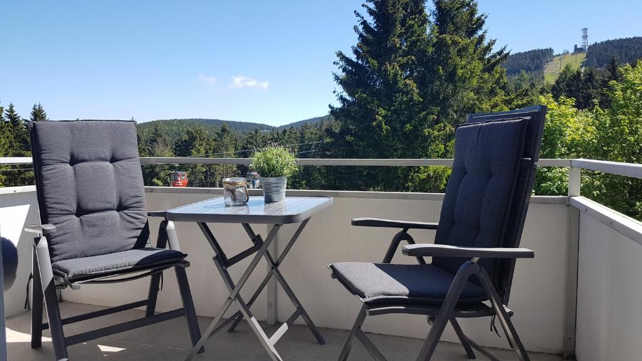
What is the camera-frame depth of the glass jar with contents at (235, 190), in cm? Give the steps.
Edge pixels: (235, 177), (235, 206)
Actual size across the view ~ 14.3 cm
Size in pixels = 206 - 177 = 29 px
Focal length ~ 490 px
Distance from the camera = focal length * actual size / size in pixels = 490 * 14.3 / 29 = 241.6 cm
